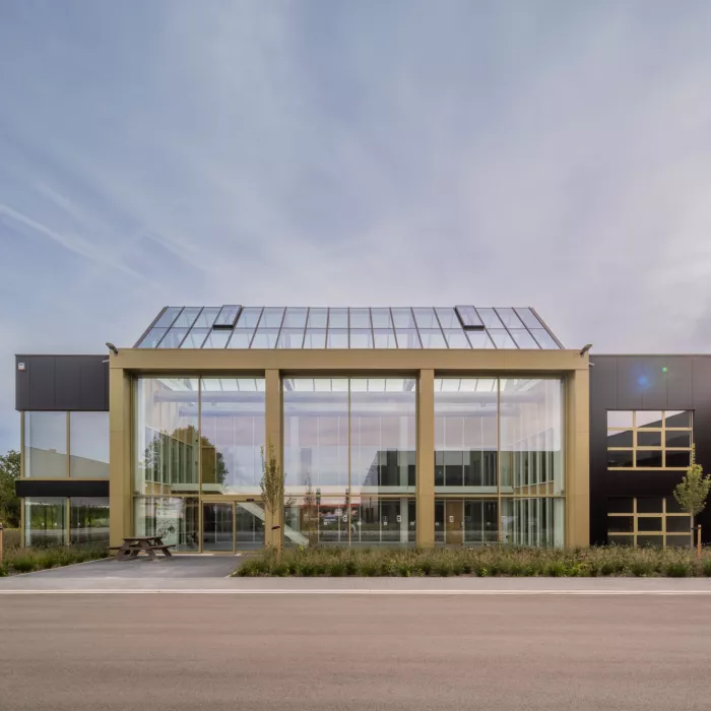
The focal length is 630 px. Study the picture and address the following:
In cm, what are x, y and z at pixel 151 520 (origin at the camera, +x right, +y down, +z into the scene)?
(-747, 605, 2308)

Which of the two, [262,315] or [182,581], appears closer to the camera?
[182,581]

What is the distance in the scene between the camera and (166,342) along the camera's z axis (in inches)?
947

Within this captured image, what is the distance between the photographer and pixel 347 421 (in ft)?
77.8

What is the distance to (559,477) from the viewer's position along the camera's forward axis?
23.3 m

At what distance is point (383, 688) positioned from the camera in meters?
7.43

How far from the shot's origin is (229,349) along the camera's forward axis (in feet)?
76.1

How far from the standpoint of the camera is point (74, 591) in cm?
1471

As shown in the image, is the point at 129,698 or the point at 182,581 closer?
the point at 129,698

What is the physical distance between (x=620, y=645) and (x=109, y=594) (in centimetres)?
1078

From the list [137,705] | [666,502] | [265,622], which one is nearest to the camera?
[137,705]

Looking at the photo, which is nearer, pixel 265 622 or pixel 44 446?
pixel 265 622

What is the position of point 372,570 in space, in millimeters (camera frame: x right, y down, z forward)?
(447, 5727, 16781)

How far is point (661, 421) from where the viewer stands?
76.5ft

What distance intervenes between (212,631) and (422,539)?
43.3 feet

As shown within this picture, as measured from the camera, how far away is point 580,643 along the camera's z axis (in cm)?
960

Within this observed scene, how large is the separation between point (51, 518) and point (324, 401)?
1106 cm

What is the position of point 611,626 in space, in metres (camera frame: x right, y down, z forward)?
(4.43, 4.68, 10.88)

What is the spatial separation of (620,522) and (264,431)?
525 inches

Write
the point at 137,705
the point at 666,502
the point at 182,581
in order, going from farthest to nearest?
the point at 666,502 > the point at 182,581 > the point at 137,705

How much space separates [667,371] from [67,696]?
22223 millimetres

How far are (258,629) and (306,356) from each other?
44.2ft

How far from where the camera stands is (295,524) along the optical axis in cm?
2305
